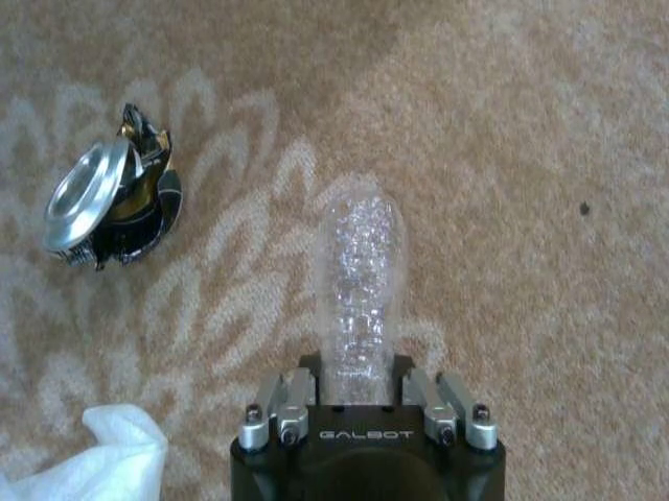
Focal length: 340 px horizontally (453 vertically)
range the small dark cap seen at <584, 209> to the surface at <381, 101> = 162mm
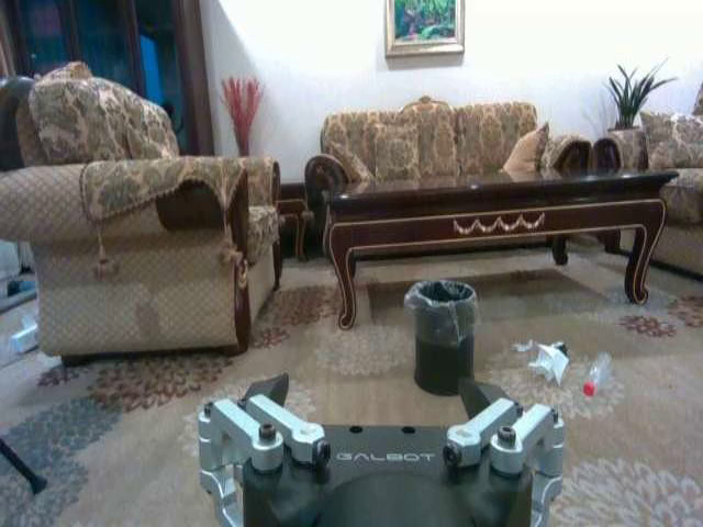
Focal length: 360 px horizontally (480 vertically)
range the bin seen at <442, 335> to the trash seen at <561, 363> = 449mm
